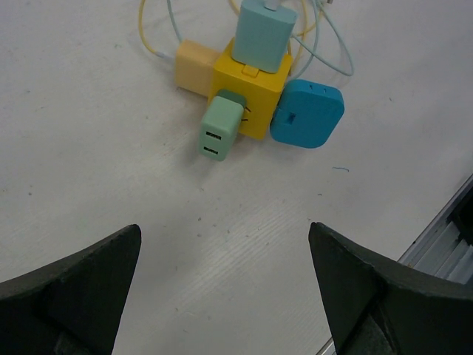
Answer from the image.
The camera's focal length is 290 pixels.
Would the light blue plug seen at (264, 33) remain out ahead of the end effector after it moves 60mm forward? yep
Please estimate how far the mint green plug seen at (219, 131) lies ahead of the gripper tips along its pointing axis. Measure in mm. 91mm
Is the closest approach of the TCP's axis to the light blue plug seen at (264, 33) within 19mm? nope
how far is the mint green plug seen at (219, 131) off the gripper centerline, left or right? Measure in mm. left 7mm
